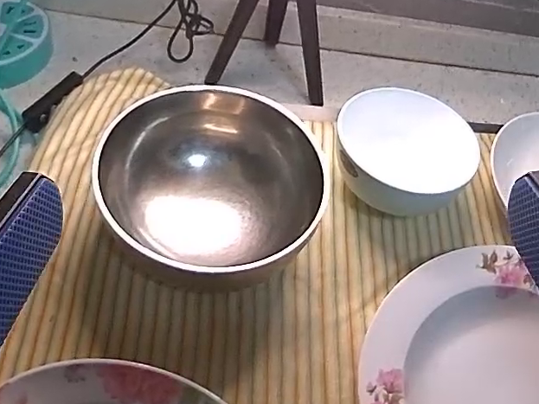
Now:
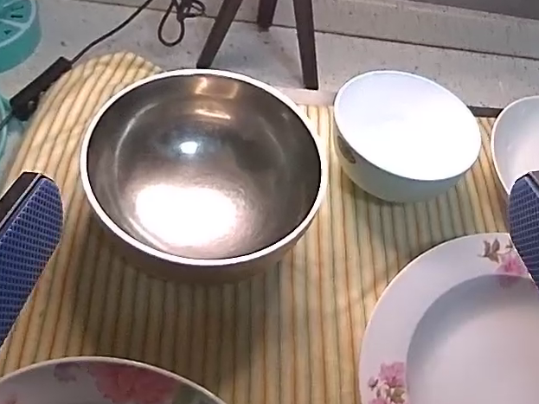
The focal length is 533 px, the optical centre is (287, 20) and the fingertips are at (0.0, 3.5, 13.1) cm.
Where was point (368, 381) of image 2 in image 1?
[366, 387]
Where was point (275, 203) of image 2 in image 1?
[279, 215]
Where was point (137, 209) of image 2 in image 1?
[146, 219]
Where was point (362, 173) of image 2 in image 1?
[364, 187]
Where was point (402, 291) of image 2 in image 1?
[402, 301]
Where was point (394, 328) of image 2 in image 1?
[393, 336]
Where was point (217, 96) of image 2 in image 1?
[224, 111]
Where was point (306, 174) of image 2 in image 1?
[310, 187]
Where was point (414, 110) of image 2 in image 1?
[416, 126]
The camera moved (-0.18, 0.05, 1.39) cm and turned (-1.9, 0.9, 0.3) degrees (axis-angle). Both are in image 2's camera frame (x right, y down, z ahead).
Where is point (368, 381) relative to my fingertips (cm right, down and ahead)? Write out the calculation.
Match in image 1: (366, 387)
Lens distortion: too large to triangulate
Depth ≈ 24.1 cm
Right of the camera ≈ 4.4 cm
Down from the camera ≈ 19.8 cm
From the fingertips = (right, down, depth) - fingertips = (4.4, 19.8, 24.1) - (0.0, 3.5, 13.1) = (4.4, 16.3, 11.0) cm
Is that point where the fingertips would close? no
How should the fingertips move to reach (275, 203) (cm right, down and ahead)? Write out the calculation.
Match in image 1: (279, 215)
Lens distortion: small
With the camera's turn undone = (279, 215) rotated by (1.9, -0.9, -0.3) degrees = (272, 195)
Parallax in y = 195 - 203 = -8 px, too small to triangulate
Depth ≈ 32.2 cm
Right of the camera ≈ -0.7 cm
Down from the camera ≈ 11.5 cm
From the fingertips = (right, down, depth) - fingertips = (-0.7, 11.5, 32.2) - (0.0, 3.5, 13.1) = (-0.7, 8.0, 19.1) cm
Is that point where the fingertips would close? no
